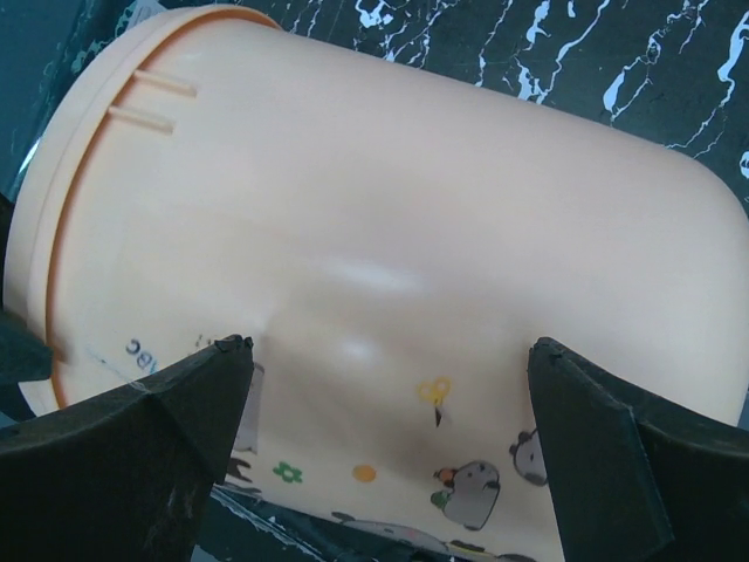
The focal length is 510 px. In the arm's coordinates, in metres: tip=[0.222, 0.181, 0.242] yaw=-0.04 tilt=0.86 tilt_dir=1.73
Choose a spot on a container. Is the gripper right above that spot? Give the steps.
Container: pixel (289, 193)
Where the gripper would land: (387, 345)
Offset right in the image ≈ -0.031 m
Offset up in the image ≈ 0.046 m
Image right, in the arm's axes = (cos(yaw), sin(yaw)) = (cos(-0.04), sin(-0.04)) = (0.999, -0.040)
Image up, in the arm's axes = (-sin(yaw), cos(yaw)) = (0.040, 0.999)
Move = offset right * image right + offset up * image up = -0.031 * (0.999, -0.040) + 0.046 * (0.040, 0.999) = (-0.029, 0.047) m
New position = tip + move = (0.222, 0.181) + (-0.029, 0.047) = (0.193, 0.228) m
Distance to move = sqrt((-0.029)^2 + 0.047^2) = 0.055 m
Lined up (within 0.02 m)? 0.055 >= 0.02, so no
